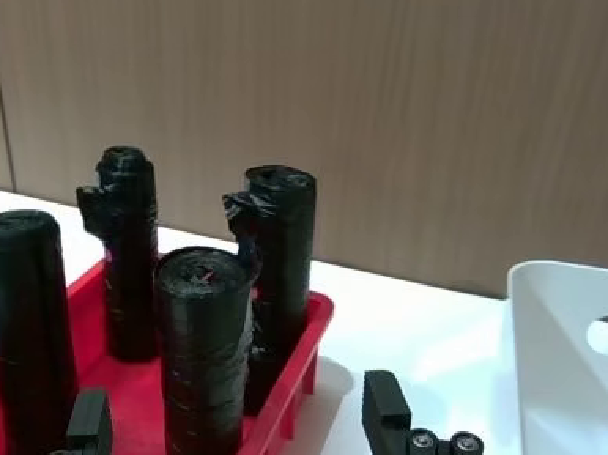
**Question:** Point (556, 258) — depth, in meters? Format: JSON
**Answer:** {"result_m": 0.558}

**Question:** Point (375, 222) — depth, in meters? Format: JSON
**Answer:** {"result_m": 0.594}

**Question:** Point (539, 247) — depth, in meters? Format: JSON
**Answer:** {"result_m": 0.558}

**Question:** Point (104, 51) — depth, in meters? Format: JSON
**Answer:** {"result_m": 0.600}

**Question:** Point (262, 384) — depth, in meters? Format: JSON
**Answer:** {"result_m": 0.414}

